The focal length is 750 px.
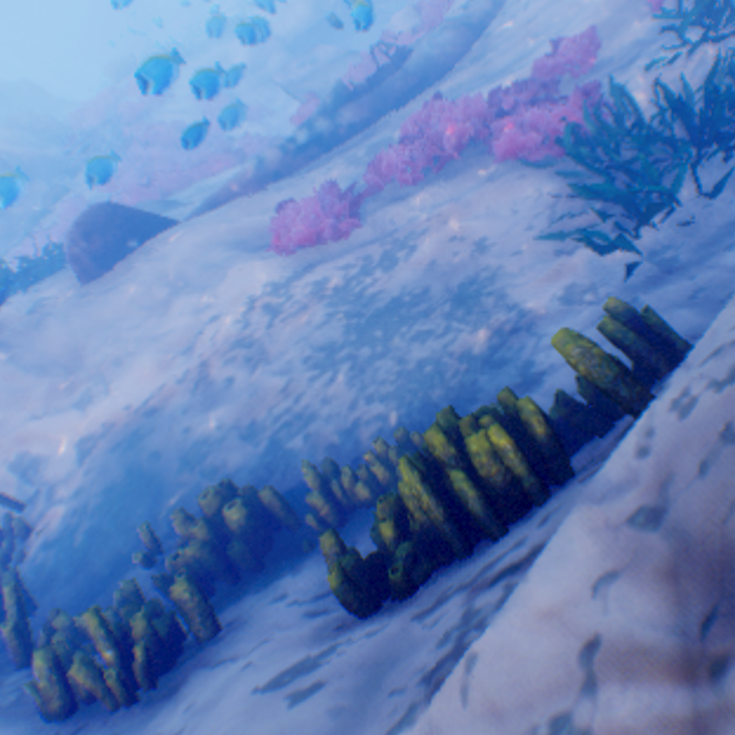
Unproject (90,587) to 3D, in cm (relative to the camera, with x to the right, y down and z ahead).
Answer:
(-280, 220, 818)

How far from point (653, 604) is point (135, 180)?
2114 cm

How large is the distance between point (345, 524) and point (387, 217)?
5.13m

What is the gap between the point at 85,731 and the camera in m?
5.28

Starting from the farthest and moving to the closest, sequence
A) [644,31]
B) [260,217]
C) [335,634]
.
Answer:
[260,217]
[644,31]
[335,634]

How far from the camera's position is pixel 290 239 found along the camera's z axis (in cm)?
1066

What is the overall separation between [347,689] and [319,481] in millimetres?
3802

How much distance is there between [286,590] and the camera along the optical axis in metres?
6.07

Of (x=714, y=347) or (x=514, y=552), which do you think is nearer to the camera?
(x=714, y=347)

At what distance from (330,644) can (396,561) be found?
20.7 inches

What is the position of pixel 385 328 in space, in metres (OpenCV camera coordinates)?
(0.23, -0.50, 8.85)

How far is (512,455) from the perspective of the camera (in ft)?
13.1

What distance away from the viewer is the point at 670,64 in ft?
29.3

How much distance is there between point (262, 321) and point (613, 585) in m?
8.12

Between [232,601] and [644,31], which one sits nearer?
[232,601]

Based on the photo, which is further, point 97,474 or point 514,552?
point 97,474

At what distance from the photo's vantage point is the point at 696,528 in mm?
2119

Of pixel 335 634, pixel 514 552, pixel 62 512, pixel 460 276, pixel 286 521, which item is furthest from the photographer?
pixel 62 512

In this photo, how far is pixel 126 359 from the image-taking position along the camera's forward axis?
434 inches

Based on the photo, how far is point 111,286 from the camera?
12.4m

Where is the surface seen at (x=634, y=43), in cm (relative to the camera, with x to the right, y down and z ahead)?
(389, -472, 1030)

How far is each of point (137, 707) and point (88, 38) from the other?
5817 centimetres

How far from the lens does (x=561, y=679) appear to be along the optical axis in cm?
218
